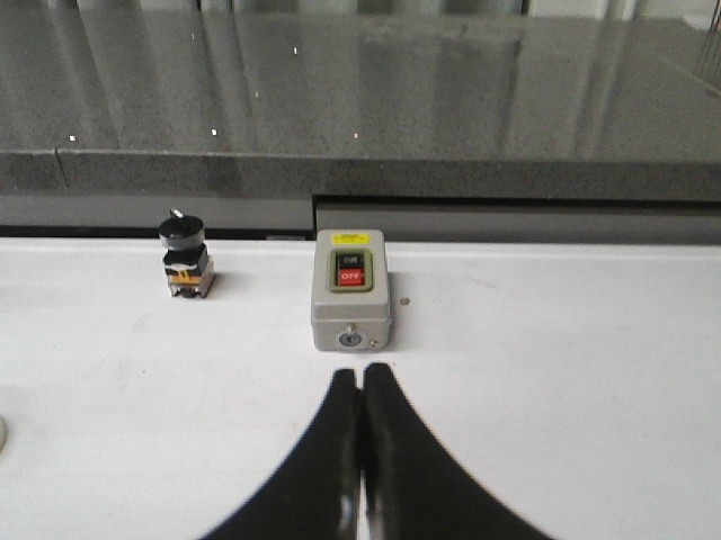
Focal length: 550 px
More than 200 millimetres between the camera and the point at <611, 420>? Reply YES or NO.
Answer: YES
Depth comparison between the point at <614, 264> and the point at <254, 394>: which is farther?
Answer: the point at <614, 264>
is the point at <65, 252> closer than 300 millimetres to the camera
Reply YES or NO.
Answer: NO
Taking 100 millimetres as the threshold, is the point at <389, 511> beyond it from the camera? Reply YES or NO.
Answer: NO
